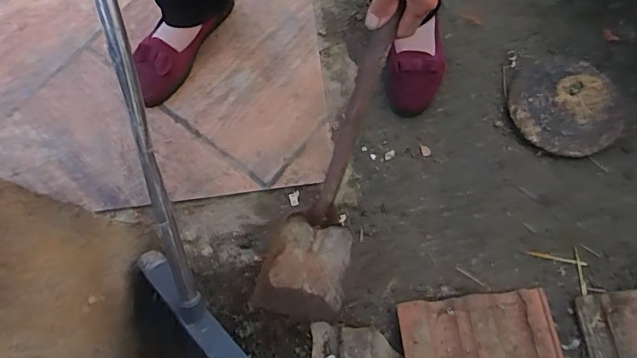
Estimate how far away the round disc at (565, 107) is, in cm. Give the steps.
Opposite edges: (505, 107), (625, 107)
Actual size ≈ 19.7 cm
Size in the image = 625 − 505 = 120 px
Focal length ≈ 480 px
Depth = focal length × actual size / size in the image = 480 × 19.7 / 120 = 78.8 cm
